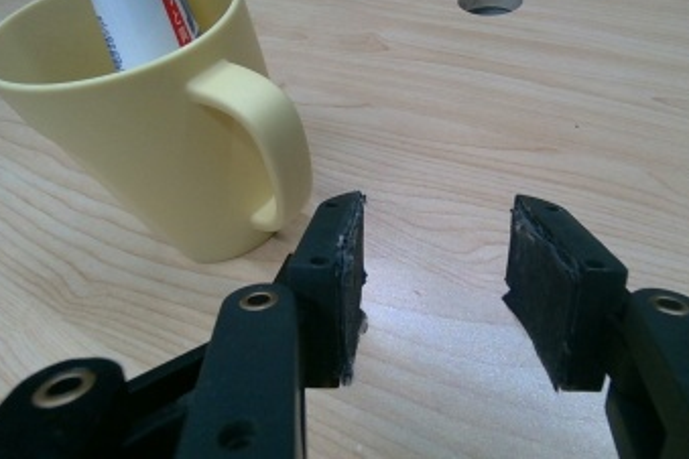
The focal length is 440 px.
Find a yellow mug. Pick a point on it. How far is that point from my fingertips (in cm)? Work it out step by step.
Where the fingertips would meet: at (436, 240), depth ≈ 11.2 cm
Yellow mug: at (179, 128), depth ≈ 14.2 cm
Ahead = object depth - fingertip depth = 14.2 - 11.2 = 3.0 cm
Right of the fingertips ≈ -8.1 cm
Down from the fingertips ≈ -3.4 cm
Total distance = √(ahead² + right² + down²) = √(3.0² + (-8.1)² + (-3.4)²) = 9.3 cm
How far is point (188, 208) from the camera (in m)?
0.170
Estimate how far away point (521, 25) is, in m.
0.312
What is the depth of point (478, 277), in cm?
18.7
